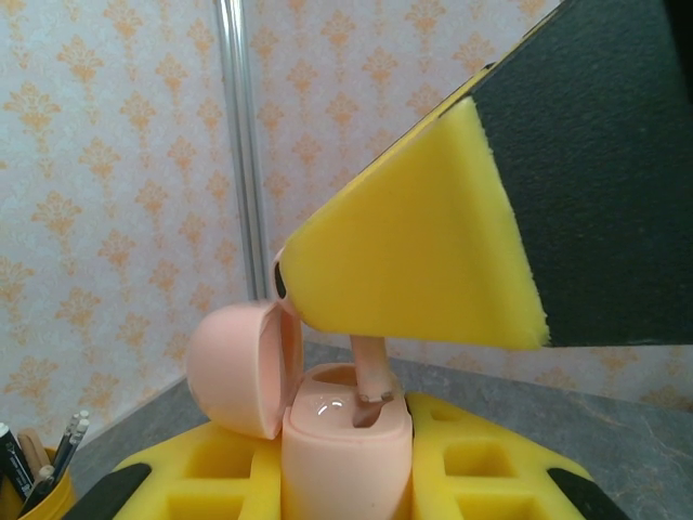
The direct distance between the pink charging case at column 344, row 460 and point column 489, row 443 works out to 25 millimetres.
Point column 431, row 31 is farther from the camera than the pink earbud at column 370, row 374 by 540 millimetres.
Measured from the camera, the pink charging case at column 344, row 460 is 56 millimetres away.
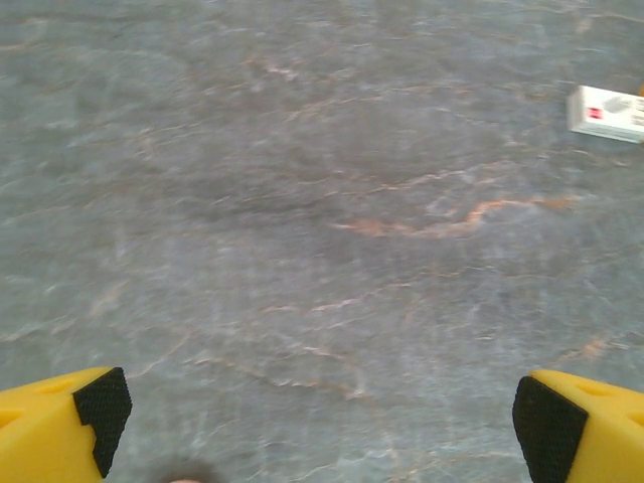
The direct distance between the small white box at column 606, row 113 and point column 589, row 276 works out to 121 millimetres.
The small white box at column 606, row 113 is farther from the camera than point column 250, row 302 by 46 millimetres.
Measured from the camera, point column 589, row 276 is 267 millimetres away.
